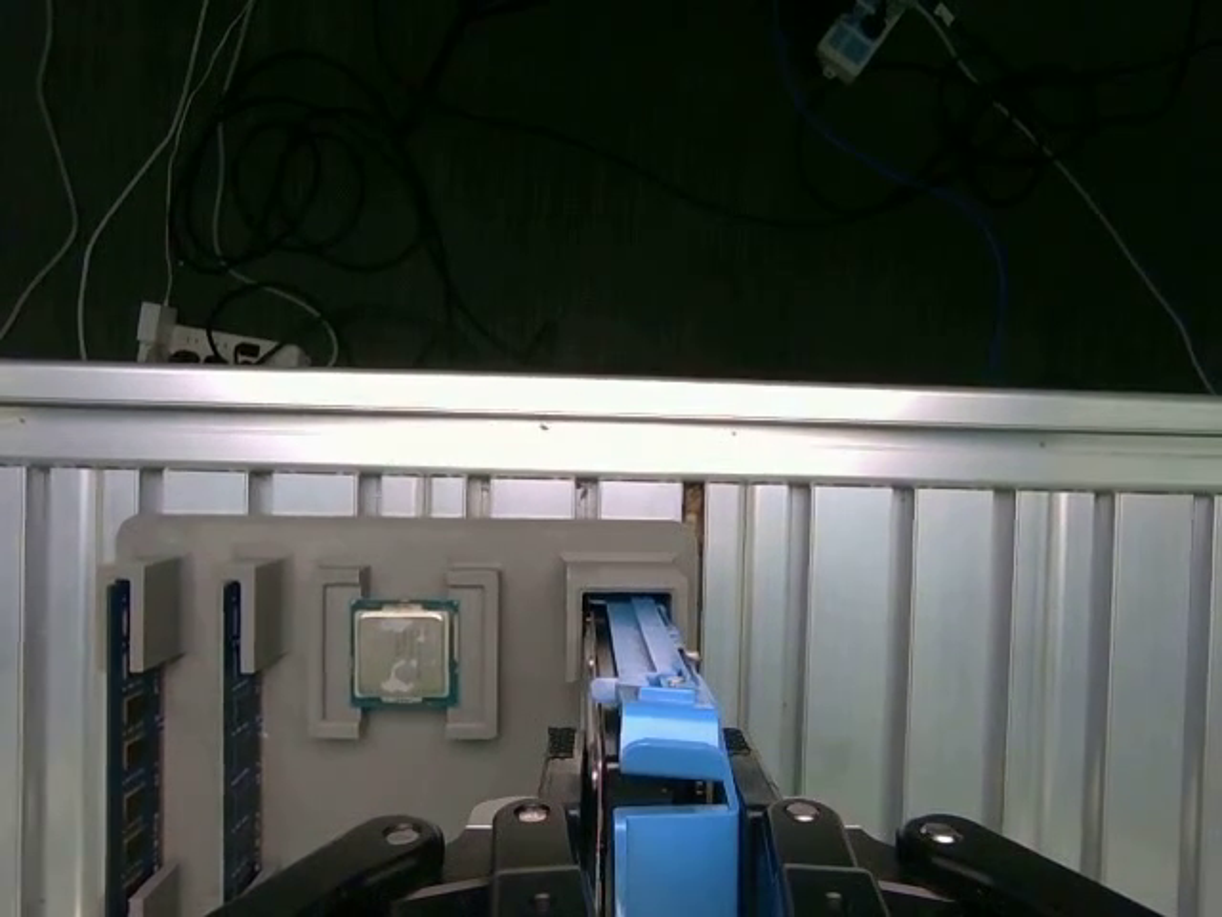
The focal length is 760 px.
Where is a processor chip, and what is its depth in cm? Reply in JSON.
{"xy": [405, 667], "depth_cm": 25.5}
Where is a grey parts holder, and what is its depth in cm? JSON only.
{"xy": [340, 765], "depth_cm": 26.4}
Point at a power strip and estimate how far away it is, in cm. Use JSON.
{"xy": [163, 342], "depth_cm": 108.1}
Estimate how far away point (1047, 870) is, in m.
0.102
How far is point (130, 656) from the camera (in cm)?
24.1
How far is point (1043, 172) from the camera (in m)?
1.146
